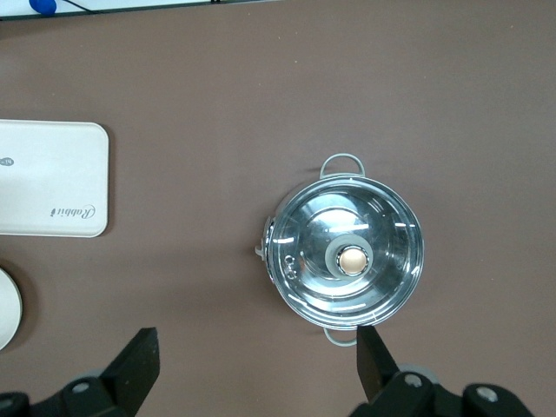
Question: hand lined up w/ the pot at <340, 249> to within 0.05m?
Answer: no

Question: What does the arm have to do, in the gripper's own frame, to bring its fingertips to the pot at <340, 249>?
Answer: 0.101m to the right, 0.034m down, 0.317m forward

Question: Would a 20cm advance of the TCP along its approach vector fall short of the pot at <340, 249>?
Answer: yes

